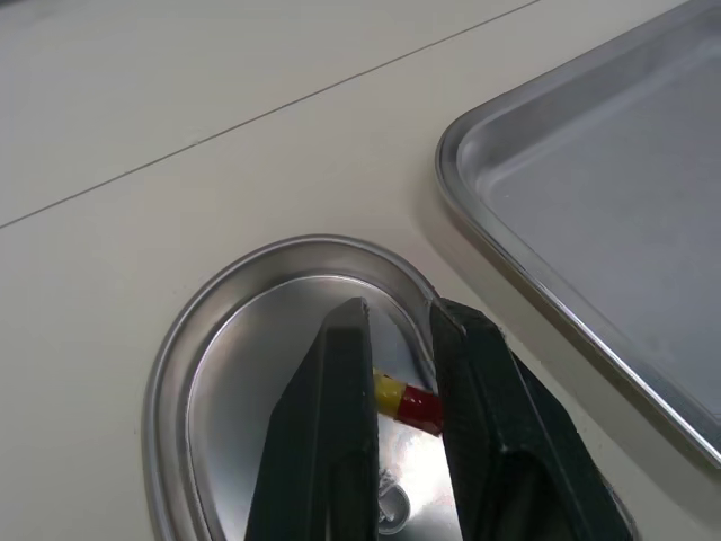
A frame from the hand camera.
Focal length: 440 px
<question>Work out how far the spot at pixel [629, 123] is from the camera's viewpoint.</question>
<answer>0.247 metres</answer>
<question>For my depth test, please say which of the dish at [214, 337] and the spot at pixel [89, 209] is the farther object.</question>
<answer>The spot at pixel [89, 209]</answer>
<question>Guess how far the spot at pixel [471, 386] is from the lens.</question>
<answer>0.067 metres</answer>
